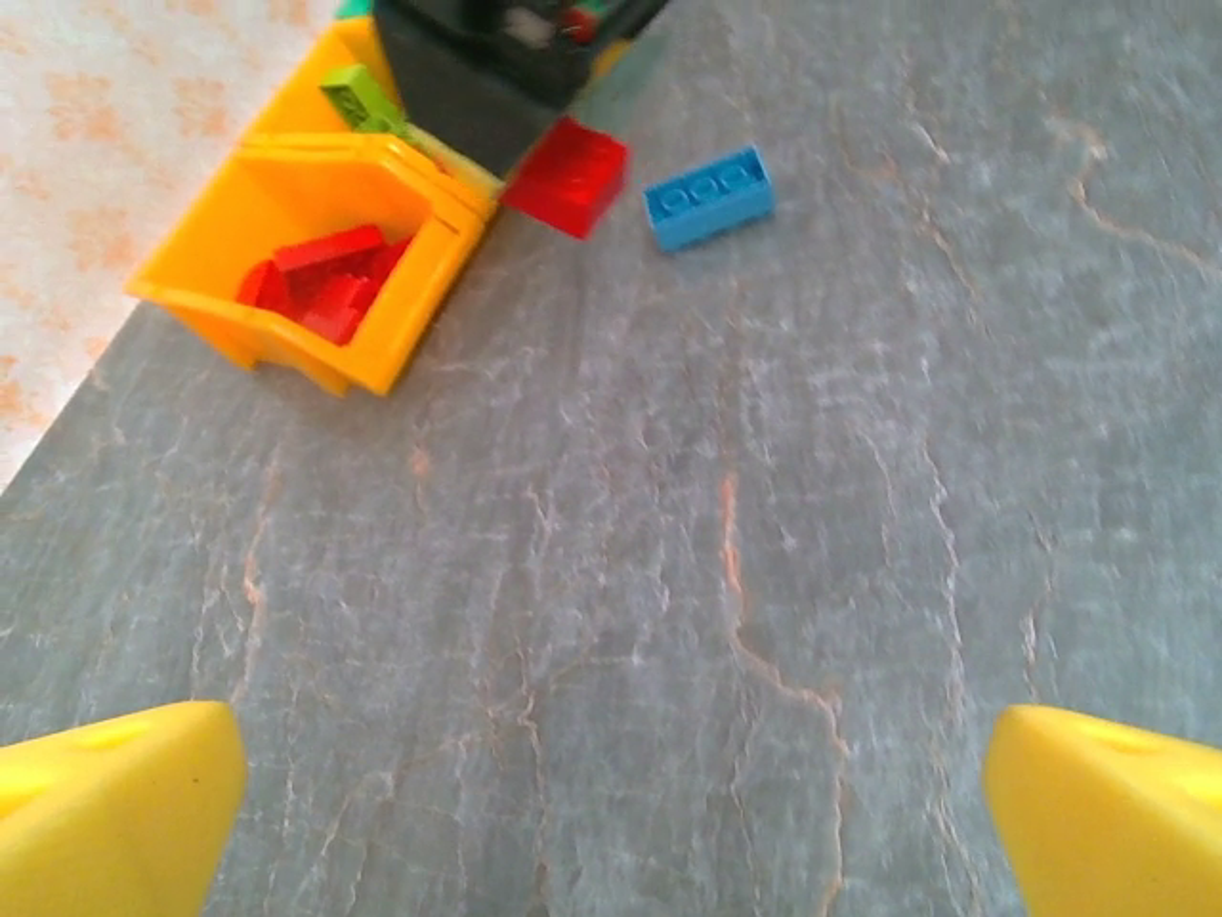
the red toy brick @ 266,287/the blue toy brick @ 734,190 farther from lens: the red toy brick
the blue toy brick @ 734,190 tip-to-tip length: 6.5 cm
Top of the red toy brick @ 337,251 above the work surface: 5.5 cm
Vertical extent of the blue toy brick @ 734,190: 2.3 cm
